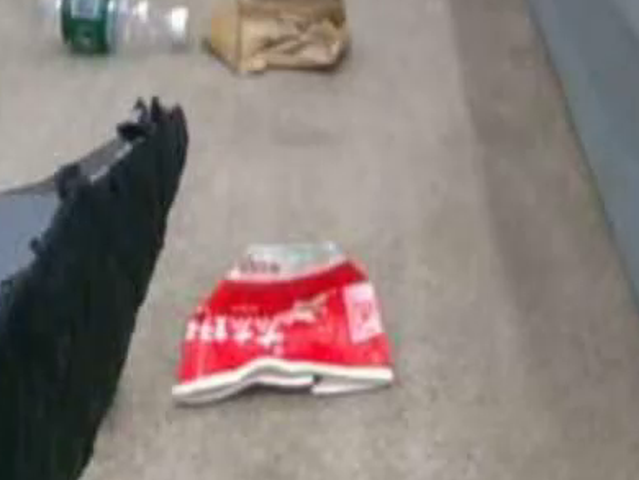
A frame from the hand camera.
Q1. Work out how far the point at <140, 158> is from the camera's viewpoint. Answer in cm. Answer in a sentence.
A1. The camera's distance to the point at <140, 158> comes out to 10.1 cm.

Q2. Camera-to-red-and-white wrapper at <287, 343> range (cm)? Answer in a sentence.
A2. From where the picture was taken, the red-and-white wrapper at <287, 343> is about 67.7 cm away.

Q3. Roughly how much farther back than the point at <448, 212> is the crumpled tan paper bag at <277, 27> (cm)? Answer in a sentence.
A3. The depth of the crumpled tan paper bag at <277, 27> exceeds that of the point at <448, 212> by 19.9 cm.

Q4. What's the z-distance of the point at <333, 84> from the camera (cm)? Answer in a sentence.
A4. From the lens, the point at <333, 84> is about 100.6 cm away.

